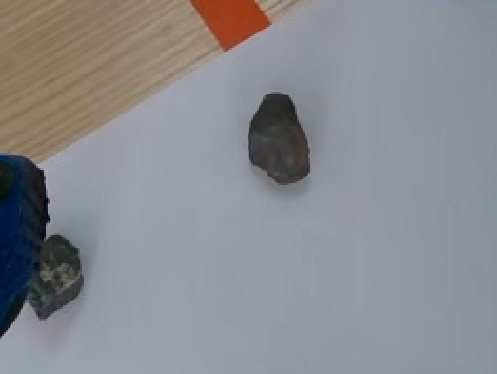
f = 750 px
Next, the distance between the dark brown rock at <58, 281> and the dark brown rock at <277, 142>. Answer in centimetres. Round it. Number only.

8

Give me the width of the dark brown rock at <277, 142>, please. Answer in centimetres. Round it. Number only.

2

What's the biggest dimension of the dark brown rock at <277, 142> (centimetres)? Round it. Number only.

3

